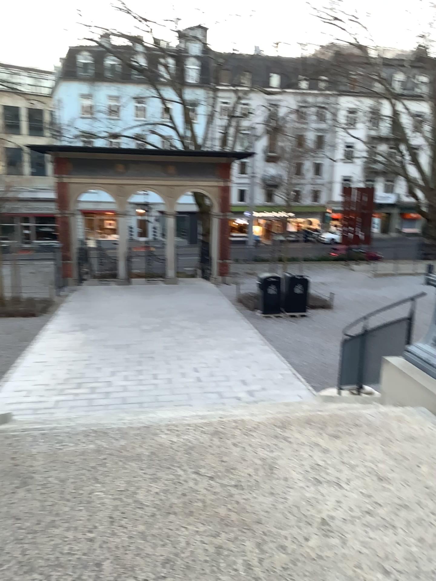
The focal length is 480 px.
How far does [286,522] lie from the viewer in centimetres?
235

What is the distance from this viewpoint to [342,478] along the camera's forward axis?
272cm

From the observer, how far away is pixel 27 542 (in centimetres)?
218

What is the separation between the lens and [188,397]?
12.8 ft

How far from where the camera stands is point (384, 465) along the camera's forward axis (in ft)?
9.42

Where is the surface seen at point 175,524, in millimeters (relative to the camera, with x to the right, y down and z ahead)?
(-203, 1155, 2318)

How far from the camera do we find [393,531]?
230 centimetres

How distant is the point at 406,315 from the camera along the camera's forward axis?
15.3 feet

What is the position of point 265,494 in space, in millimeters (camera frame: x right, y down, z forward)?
(258, 1118, 2559)

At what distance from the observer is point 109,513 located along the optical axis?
93.8 inches

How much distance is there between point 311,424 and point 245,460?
2.23 ft

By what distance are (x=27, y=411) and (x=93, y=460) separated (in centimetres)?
97

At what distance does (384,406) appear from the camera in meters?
3.72

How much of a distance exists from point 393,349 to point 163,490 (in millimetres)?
2796

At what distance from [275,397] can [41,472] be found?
201 cm

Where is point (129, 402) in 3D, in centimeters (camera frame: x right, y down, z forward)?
(-68, 91, 373)
